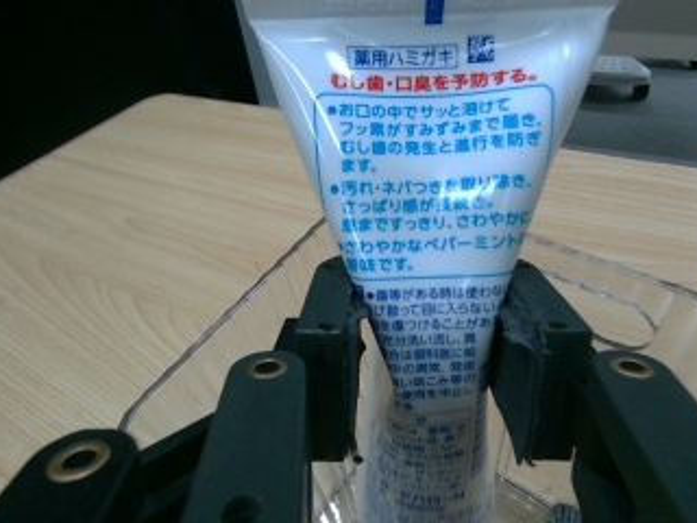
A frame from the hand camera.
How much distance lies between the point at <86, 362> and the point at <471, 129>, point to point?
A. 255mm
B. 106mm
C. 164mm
A

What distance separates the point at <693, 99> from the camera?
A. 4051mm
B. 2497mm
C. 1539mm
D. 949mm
C

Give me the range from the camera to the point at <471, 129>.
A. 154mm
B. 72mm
B

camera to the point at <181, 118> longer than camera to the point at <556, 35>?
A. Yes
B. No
A

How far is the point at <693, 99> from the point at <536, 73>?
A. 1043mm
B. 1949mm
B

